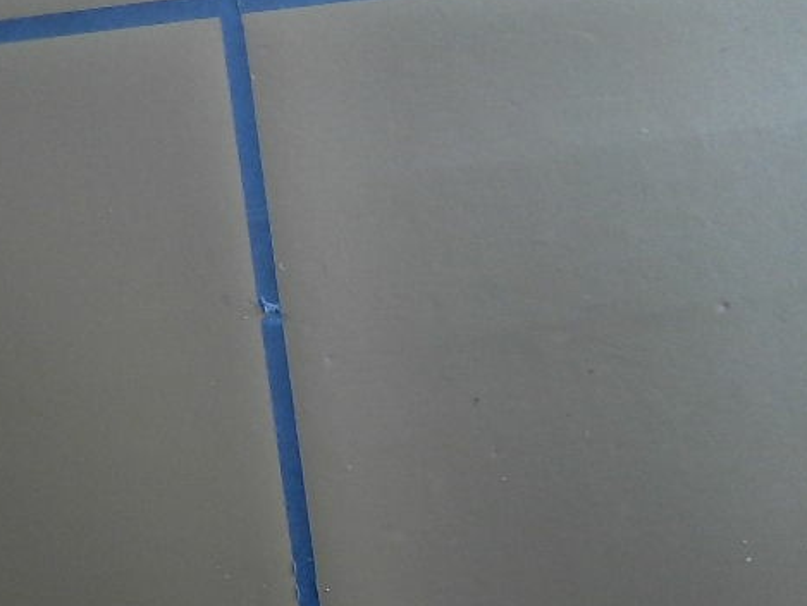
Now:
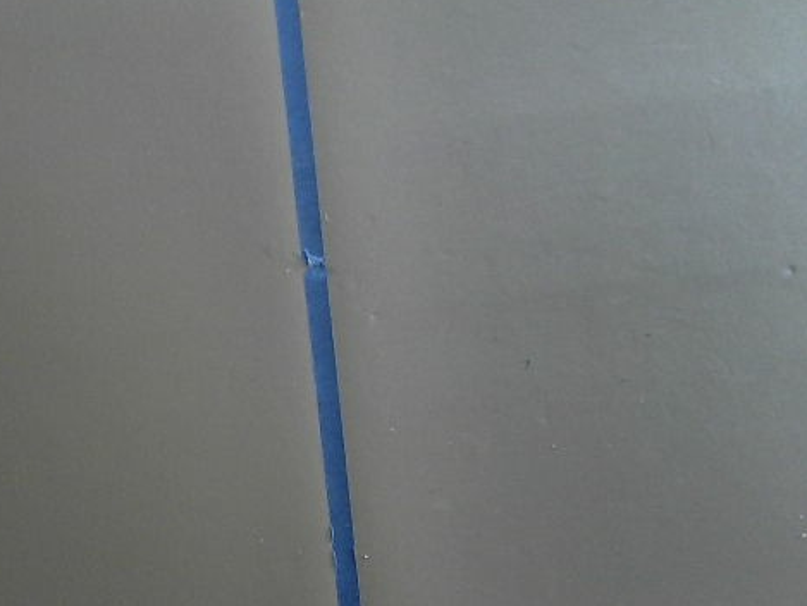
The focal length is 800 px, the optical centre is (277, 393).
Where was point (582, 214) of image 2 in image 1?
[524, 258]
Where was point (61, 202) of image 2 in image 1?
[28, 257]
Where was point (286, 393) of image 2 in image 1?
[247, 434]
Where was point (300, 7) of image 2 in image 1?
[251, 70]
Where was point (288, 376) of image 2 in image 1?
[248, 417]
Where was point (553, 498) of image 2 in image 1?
[506, 529]
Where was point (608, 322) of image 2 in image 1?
[552, 360]
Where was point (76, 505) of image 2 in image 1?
[47, 546]
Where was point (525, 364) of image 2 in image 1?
[475, 401]
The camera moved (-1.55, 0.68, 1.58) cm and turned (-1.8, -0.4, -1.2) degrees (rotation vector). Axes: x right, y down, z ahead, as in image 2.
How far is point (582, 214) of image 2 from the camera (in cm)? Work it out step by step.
Same point in image 1: (524, 258)
Lens distortion: small
Corrected for the turn = (524, 258) rotated by (1.8, 0.4, 1.2) degrees = (535, 237)
Parallax in x = 535 - 582 = -47 px
Pixels from centre = 535 - 277 = 258 px
Depth = (focal length · move right - pixels from centre · move ahead) / parallax = (800 · (-1.55) - 258 · 1.58) / (-47) = (-1240 - 407.64) / (-47) = -1647.64 / (-47) = 35.1 cm
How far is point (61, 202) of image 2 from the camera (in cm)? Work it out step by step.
Same point in image 1: (28, 257)
Lens distortion: small
Corrected for the turn = (28, 257) rotated by (1.8, 0.4, 1.2) degrees = (36, 226)
Parallax in x = 36 - 61 = -25 px
Pixels from centre = 36 - 277 = -241 px
Depth = (focal length · move right - pixels from centre · move ahead) / parallax = (800 · (-1.55) - (-241) · 1.58) / (-25) = (-1240 - (-380.78)) / (-25) = -859.22 / (-25) = 34.4 cm
